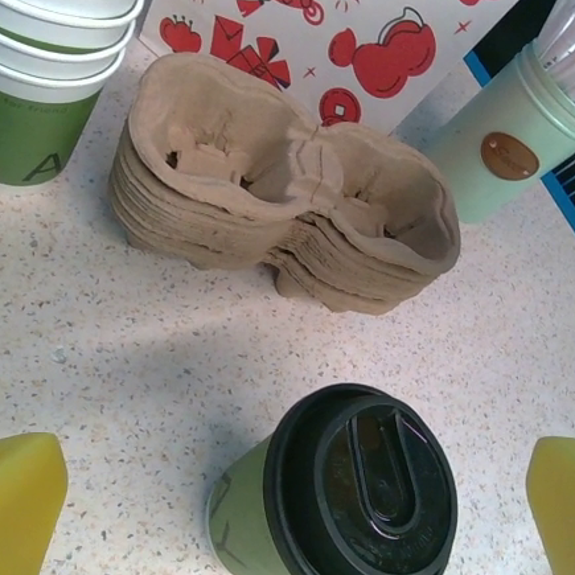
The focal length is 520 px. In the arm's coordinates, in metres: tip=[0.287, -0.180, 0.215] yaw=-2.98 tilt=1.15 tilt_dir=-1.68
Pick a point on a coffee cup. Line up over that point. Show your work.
Coffee cup: pixel (263, 518)
Where the gripper would land: (76, 558)
Error right in the picture ~ 0.050 m
Error up in the picture ~ 0.009 m
Picture right, in the arm's axes = (cos(yaw), sin(yaw)) = (cos(-2.98), sin(-2.98)) = (-0.987, -0.161)
Picture up, in the arm's axes = (-sin(yaw), cos(yaw)) = (0.161, -0.987)
Move = error right * picture right + error up * picture up = 0.050 * (-0.987, -0.161) + 0.009 * (0.161, -0.987) = (-0.048, -0.017) m
Target = tip + move = (0.287, -0.180) + (-0.048, -0.017) = (0.239, -0.197) m
Length of the move = sqrt((-0.048)**2 + (-0.017)**2) = 0.051 m
Already lined up (within 0.02 m)? 0.051 >= 0.02, so no
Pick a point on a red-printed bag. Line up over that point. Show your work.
Red-printed bag: pixel (341, 24)
Where the gripper would land: (76, 558)
Error right in the picture ~ 0.078 m
Error up in the picture ~ 0.321 m
Picture right, in the arm's axes = (cos(yaw), sin(yaw)) = (cos(-2.98), sin(-2.98)) = (-0.987, -0.161)
Picture up, in the arm's axes = (-sin(yaw), cos(yaw)) = (0.161, -0.987)
Move = error right * picture right + error up * picture up = 0.078 * (-0.987, -0.161) + 0.321 * (0.161, -0.987) = (-0.025, -0.329) m
Target = tip + move = (0.287, -0.180) + (-0.025, -0.329) = (0.262, -0.509) m
Length of the move = sqrt((-0.025)**2 + (-0.329)**2) = 0.330 m
Already lined up (within 0.02 m)? 0.330 >= 0.02, so no
